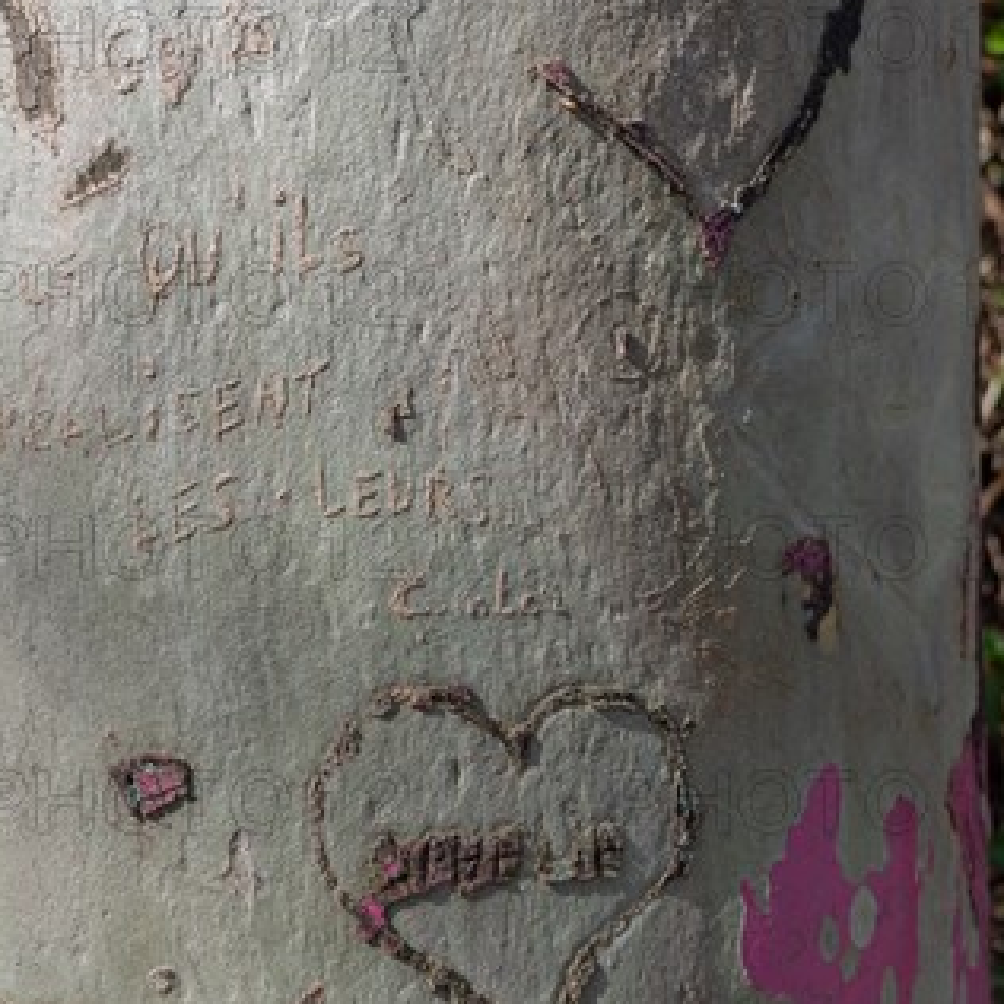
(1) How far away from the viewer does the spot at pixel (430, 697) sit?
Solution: 1.116 m.
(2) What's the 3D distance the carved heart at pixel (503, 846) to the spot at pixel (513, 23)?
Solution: 0.282 m.
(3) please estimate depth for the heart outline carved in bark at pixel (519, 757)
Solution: 1.119 m.
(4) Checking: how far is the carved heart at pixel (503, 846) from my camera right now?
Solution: 1.119 m.
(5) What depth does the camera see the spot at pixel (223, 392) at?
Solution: 1.120 m.
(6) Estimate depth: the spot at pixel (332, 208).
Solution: 1.111 m.
